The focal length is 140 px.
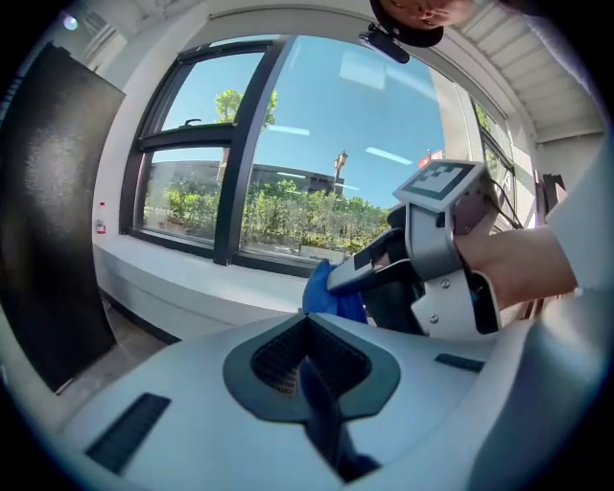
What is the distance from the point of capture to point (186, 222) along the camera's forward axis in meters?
0.721

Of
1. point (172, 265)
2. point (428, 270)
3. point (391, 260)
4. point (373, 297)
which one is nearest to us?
point (428, 270)

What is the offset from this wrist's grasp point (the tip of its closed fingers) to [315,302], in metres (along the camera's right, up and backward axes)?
(0.004, -0.019, -0.059)

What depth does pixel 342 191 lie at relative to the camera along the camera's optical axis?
74.3 centimetres

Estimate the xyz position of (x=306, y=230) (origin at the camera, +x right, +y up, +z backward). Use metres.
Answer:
(0.005, 0.067, -0.770)

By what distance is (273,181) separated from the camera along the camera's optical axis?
724 mm

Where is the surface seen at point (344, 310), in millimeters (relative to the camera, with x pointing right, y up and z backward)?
(45, -76, -153)

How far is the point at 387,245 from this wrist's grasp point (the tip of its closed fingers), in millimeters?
85

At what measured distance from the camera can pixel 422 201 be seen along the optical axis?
8.9 centimetres

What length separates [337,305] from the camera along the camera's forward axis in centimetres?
15.4

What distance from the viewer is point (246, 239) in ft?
2.501

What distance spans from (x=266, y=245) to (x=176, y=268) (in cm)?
44.5

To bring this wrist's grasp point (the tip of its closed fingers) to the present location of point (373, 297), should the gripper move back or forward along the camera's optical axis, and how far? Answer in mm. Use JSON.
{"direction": "forward", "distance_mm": 32}

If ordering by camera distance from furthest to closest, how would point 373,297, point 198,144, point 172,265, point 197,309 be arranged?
point 198,144, point 172,265, point 197,309, point 373,297

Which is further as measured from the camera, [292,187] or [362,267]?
[292,187]

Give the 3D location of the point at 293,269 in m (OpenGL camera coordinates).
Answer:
(-0.061, -0.131, -0.697)

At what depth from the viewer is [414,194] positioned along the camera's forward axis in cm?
10.1

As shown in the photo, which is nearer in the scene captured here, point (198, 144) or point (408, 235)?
point (408, 235)

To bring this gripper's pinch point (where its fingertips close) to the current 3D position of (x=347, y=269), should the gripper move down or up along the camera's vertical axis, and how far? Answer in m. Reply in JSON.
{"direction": "up", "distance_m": 0.025}

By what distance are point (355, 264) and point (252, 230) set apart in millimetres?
708

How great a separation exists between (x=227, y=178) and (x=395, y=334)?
738 millimetres

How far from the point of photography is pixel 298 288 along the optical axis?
579mm

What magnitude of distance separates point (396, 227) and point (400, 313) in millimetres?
83

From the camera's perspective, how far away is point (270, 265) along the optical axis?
0.690 m

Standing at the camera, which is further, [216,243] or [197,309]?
[216,243]

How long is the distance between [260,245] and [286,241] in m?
0.145

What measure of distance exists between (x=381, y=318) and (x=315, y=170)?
0.753 m
